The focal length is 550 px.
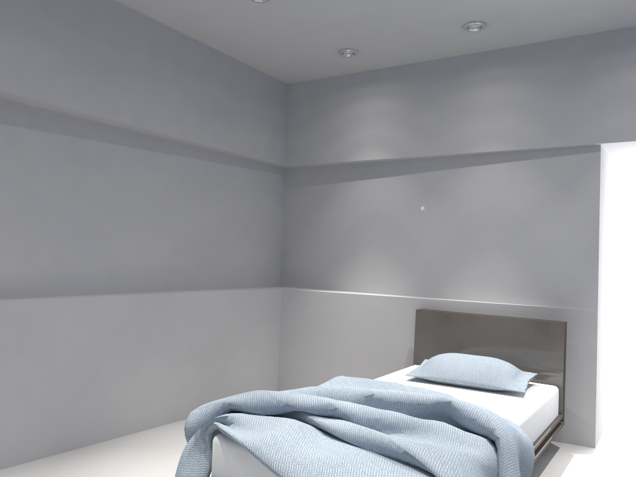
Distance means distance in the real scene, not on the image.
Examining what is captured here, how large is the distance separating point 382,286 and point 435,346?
723 millimetres

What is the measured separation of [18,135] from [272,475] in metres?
2.33

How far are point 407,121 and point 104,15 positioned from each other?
2300mm

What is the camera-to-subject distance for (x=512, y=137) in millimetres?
3942

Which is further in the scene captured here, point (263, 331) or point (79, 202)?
point (263, 331)

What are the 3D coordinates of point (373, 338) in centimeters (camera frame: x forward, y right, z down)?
(434, 44, 79)

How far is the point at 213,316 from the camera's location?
4.13 m

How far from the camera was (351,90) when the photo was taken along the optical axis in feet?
15.3

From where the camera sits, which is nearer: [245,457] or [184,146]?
[245,457]

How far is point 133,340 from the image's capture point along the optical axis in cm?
358

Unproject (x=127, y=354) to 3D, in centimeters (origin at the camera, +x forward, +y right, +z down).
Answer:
(354, -123, 75)

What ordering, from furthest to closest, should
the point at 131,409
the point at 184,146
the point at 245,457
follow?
the point at 184,146 → the point at 131,409 → the point at 245,457

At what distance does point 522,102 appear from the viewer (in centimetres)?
391

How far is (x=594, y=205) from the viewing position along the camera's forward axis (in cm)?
367

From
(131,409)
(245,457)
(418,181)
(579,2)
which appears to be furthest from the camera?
(418,181)

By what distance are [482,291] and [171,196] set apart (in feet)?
7.83

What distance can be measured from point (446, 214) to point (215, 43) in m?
2.16

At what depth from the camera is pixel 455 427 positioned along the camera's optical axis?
2262 millimetres

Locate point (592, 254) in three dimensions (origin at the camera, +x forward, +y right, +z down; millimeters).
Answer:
(3662, 1827, 109)

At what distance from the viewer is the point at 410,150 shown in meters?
4.35

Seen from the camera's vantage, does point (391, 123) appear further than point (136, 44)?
Yes

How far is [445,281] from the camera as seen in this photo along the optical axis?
4.22m

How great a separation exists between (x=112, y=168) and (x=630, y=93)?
11.1 feet
